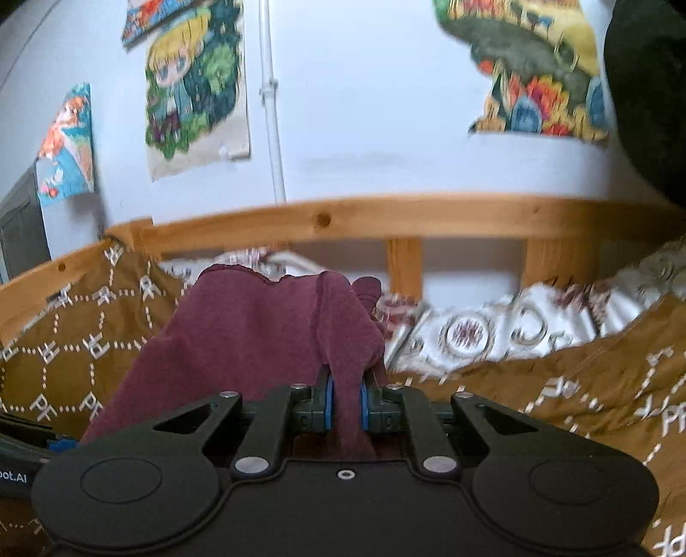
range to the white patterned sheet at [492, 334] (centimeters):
31.9
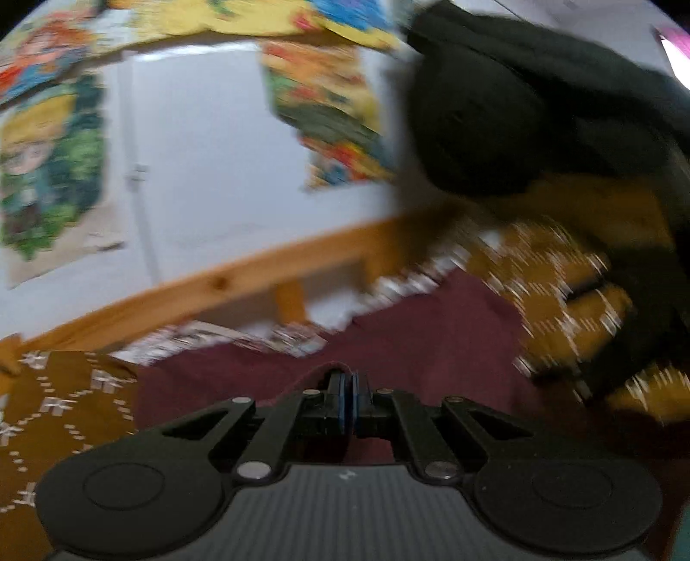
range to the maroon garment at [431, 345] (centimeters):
36.1
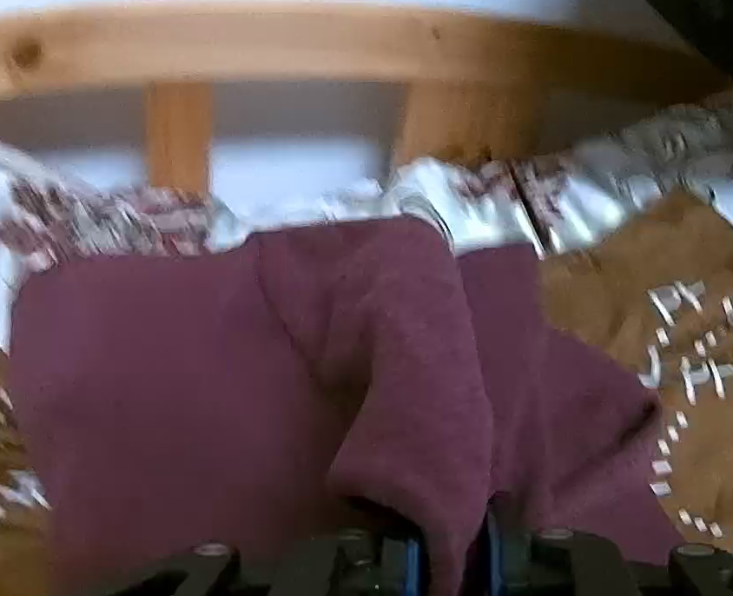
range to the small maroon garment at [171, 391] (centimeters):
23.6
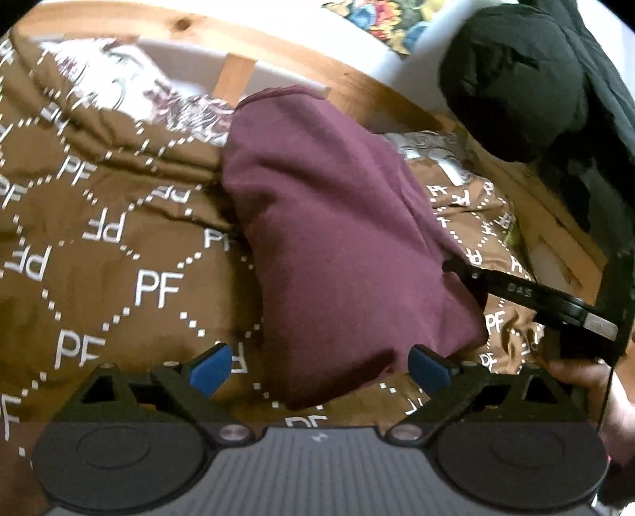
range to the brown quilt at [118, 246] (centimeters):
17.1
